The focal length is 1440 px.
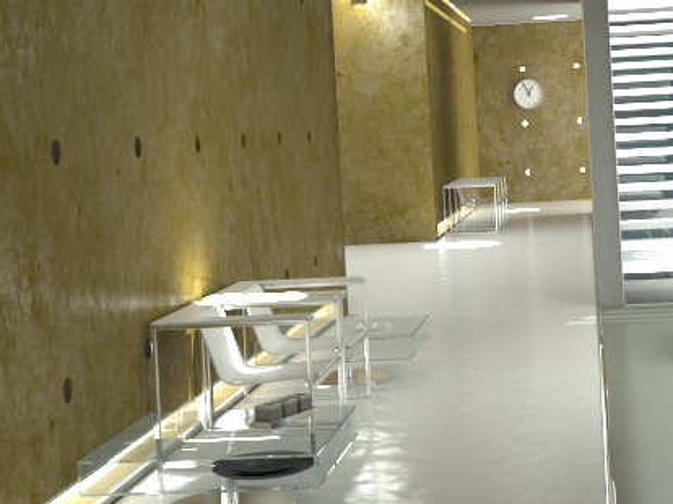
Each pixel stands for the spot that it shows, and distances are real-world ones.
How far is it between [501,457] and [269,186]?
10.5ft

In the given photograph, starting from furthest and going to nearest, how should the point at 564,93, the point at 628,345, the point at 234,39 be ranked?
1. the point at 564,93
2. the point at 628,345
3. the point at 234,39

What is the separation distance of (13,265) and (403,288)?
8.42m

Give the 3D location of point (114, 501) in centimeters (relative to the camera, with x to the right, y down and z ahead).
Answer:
(-90, 101, 617)

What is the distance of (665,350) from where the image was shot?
897 cm

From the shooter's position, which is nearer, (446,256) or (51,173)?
(51,173)

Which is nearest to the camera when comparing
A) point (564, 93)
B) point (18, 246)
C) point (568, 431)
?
point (18, 246)

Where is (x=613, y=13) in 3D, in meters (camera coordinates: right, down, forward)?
(2.16, -1.85, 11.00)

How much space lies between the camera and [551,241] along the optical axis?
17.5m

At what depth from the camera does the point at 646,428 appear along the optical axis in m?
6.80

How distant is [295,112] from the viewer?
10.00 meters

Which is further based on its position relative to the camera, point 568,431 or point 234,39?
point 234,39

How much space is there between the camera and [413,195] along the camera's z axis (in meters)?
18.6

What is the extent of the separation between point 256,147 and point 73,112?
3.11m

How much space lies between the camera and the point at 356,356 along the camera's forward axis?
8.38 metres

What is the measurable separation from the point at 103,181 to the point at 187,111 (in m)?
1.36

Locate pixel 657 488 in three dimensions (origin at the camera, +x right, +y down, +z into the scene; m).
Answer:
(1.27, 0.93, 5.72)

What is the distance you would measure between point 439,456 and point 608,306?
195 inches

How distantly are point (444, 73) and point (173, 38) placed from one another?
1384cm

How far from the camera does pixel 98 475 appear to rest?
5743 mm

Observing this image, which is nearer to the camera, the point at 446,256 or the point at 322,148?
the point at 322,148

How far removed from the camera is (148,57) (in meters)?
6.72

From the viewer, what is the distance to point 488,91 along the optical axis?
1031 inches
